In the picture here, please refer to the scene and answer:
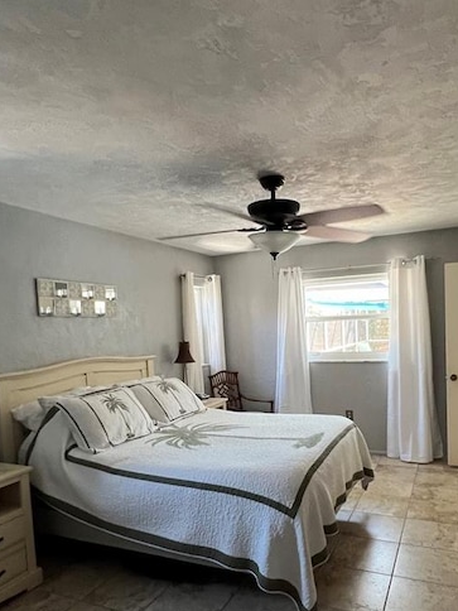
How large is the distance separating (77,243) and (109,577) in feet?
8.42

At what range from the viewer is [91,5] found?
52.5 inches

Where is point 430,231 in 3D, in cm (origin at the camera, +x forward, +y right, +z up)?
(431, 209, 73)

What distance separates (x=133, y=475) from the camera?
8.02 feet

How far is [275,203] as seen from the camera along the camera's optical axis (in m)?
2.56

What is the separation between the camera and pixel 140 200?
3159 mm

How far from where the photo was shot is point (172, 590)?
2.31 meters

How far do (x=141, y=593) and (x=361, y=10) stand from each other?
2821 mm

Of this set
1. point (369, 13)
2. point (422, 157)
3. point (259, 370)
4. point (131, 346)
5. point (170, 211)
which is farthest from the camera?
point (259, 370)

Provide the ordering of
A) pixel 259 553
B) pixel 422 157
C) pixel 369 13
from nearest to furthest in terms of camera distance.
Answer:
pixel 369 13
pixel 259 553
pixel 422 157

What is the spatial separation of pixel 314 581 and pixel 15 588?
1699 mm

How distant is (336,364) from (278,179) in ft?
9.01

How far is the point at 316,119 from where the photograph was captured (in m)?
1.97

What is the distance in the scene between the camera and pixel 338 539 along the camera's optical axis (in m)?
2.71

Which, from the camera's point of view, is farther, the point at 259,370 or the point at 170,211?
the point at 259,370

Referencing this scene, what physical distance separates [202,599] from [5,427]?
1.74 m

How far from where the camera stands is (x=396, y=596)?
6.76 ft

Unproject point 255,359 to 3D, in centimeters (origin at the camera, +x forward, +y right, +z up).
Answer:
(530, 36, -71)

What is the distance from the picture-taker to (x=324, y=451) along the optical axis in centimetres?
252

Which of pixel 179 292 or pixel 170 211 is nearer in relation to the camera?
pixel 170 211

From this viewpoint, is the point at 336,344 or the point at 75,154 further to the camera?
the point at 336,344

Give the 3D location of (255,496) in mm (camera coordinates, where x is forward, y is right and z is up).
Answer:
(2077, 143, -991)

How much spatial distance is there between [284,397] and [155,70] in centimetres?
389
